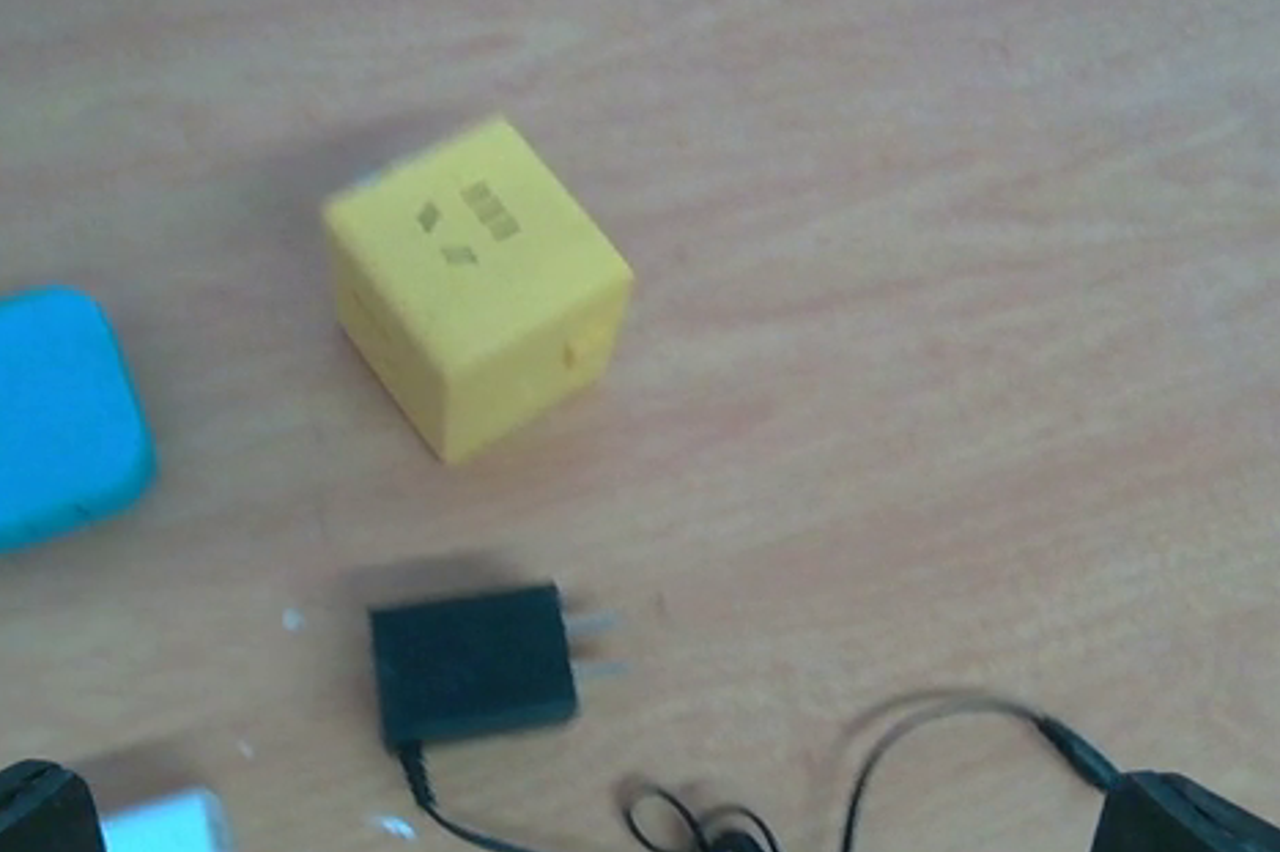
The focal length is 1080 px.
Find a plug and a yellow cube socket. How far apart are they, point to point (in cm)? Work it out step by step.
Plug: pixel (470, 667), depth ≈ 26.2 cm
Yellow cube socket: pixel (481, 291), depth ≈ 26.6 cm
Gap across the image ≈ 9.2 cm
Depth gap = 26.6 - 26.2 = 0.4 cm
Straight-line distance = sqrt(gap across the image^2 + depth gap^2) = sqrt(9.2^2 + 0.4^2) = 9.2 cm
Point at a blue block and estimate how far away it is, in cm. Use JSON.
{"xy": [17, 401], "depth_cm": 28.3}
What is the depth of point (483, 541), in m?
0.303
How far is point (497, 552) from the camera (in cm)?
30.2
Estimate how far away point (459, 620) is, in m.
0.267
